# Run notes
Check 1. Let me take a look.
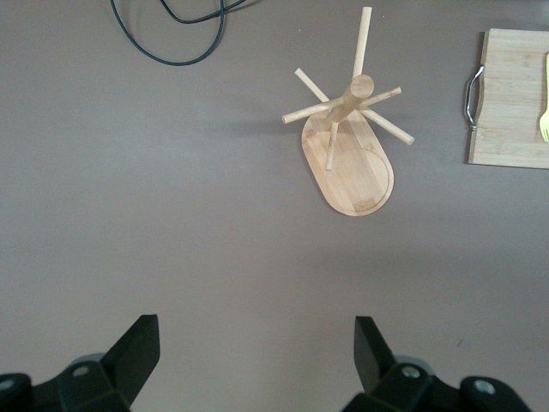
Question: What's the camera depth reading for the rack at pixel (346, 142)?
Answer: 62.4 cm

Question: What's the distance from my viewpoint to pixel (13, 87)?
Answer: 63.7 cm

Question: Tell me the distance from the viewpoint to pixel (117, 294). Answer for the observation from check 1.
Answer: 67.7 cm

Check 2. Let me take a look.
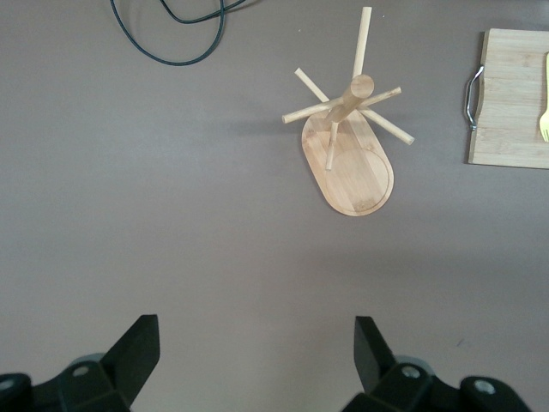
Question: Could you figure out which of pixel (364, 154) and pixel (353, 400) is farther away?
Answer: Pixel (364, 154)

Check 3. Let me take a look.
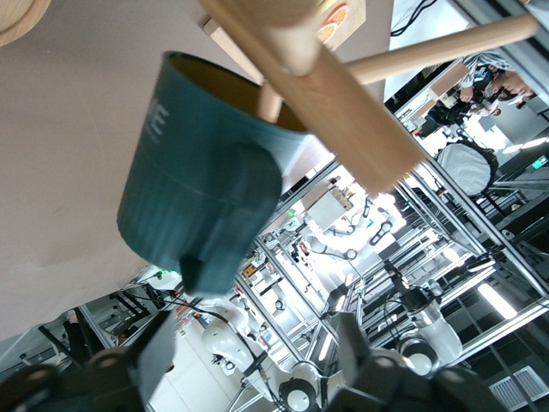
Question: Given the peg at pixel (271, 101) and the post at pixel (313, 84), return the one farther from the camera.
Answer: The peg

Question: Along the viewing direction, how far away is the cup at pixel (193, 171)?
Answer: 14.8 cm

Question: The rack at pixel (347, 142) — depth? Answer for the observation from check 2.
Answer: 62.4 cm

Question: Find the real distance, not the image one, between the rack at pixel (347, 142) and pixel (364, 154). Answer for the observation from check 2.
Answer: 3.9 cm

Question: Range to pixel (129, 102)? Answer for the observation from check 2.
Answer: 63.5 cm

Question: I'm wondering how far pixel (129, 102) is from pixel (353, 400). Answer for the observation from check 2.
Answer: 67.8 cm

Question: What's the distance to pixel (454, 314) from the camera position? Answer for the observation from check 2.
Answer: 66.5 cm

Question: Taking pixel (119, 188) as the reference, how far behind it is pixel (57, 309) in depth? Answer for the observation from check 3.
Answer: 29.3 cm

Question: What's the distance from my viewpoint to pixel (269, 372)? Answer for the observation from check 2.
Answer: 68.8 cm

